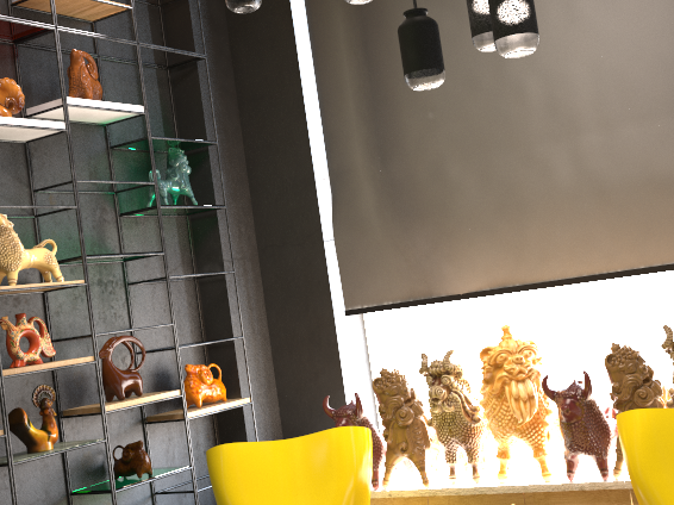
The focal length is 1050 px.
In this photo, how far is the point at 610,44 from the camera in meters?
4.65

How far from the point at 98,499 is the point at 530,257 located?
2257 mm

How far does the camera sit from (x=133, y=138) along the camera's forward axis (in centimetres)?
538

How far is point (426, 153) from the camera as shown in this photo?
5.16 metres

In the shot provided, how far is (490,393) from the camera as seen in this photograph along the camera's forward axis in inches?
168

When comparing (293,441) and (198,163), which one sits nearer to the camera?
(293,441)

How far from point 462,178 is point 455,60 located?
57cm

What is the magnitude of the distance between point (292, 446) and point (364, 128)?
1.89 metres

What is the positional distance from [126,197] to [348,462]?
196 centimetres

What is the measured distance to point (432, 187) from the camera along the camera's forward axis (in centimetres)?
514

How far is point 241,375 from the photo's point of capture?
18.1 ft

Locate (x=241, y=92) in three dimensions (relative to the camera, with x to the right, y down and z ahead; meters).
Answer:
(-0.52, -0.88, 5.81)

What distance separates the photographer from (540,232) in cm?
486

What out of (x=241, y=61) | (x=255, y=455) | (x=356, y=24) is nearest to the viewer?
(x=255, y=455)

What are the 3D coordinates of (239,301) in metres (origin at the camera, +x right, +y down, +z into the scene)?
(-0.51, 0.26, 5.60)

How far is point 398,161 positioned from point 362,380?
1219 millimetres

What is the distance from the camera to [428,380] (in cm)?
449

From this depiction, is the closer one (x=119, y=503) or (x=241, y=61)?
(x=119, y=503)

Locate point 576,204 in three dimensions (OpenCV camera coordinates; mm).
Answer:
(1099, -221, 4757)

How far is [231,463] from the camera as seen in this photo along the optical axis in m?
4.10

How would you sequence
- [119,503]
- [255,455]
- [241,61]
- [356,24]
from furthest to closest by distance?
[241,61] > [356,24] > [119,503] > [255,455]

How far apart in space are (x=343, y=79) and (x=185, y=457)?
2078 mm

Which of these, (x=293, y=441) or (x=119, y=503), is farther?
(x=119, y=503)
